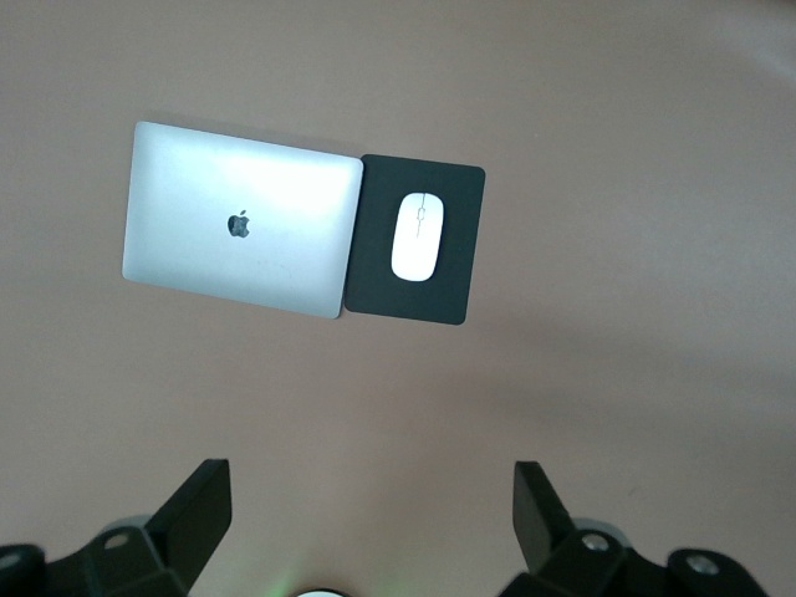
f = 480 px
**Question:** the mouse, width
**Answer:** 60mm

**Question:** the depth at the mouse?
**Answer:** 625mm

**Question:** Work out how long the mouse is.
**Answer:** 114mm

